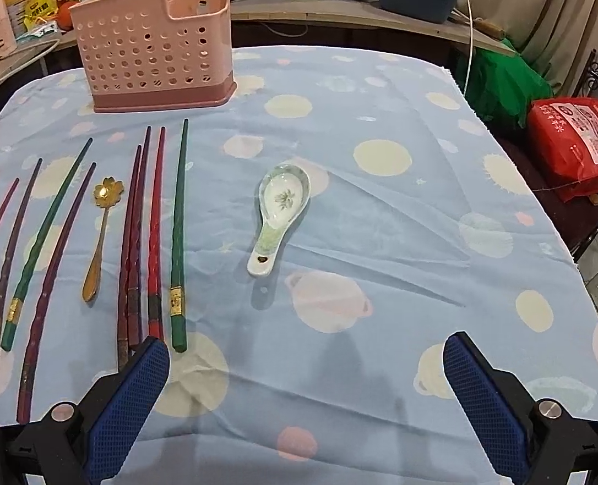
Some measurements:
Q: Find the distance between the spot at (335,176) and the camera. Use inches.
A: The spot at (335,176) sits about 10.8 inches away.
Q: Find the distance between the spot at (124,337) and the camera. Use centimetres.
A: Approximately 17.7 centimetres.
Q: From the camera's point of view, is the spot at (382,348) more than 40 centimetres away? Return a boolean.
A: false
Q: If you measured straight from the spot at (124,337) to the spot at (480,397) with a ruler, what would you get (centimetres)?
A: About 18.3 centimetres apart.
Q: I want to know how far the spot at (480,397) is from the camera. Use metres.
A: Close to 0.078 metres.
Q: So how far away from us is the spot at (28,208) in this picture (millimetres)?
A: 248 millimetres from the camera.
